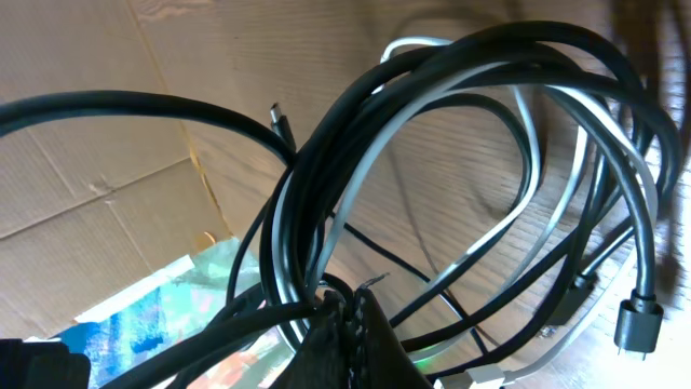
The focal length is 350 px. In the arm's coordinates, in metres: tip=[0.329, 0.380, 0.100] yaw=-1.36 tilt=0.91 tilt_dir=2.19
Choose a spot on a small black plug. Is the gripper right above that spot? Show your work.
Small black plug: at (639, 322)
Spot straight below the gripper: (538, 166)
Gap right in the picture ≈ 0.058 m
Gap up in the picture ≈ -0.031 m
Picture right, in the arm's axes = (cos(yaw), sin(yaw)) = (cos(-1.36), sin(-1.36)) = (0.209, -0.978)
Picture up, in the arm's axes = (-sin(yaw), cos(yaw)) = (0.978, 0.209)
Move = gap right * picture right + gap up * picture up = 0.058 * (0.209, -0.978) + (-0.031) * (0.978, 0.209) = (-0.018, -0.063) m
Target = tip + move = (0.329, 0.380) + (-0.018, -0.063) = (0.311, 0.317) m
Length of the move = sqrt((-0.018)^2 + (-0.063)^2) = 0.066 m
Lined up (within 0.02 m)? 0.066 >= 0.02, so no
